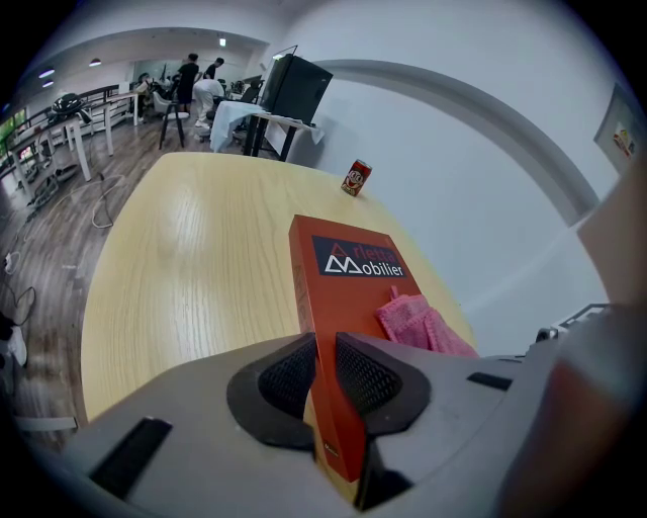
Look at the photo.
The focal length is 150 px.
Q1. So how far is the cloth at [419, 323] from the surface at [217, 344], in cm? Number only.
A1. 19.2

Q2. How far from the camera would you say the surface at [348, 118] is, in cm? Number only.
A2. 107.4

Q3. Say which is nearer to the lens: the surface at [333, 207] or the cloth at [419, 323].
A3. cloth at [419, 323]

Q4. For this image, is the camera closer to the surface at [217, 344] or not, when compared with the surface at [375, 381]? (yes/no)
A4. No.

